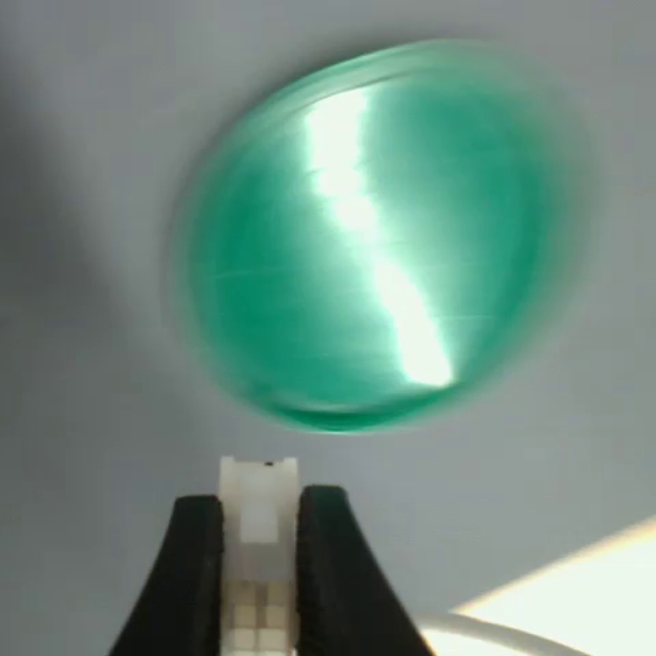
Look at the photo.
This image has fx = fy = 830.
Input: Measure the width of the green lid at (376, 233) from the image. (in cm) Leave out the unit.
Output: 9.8
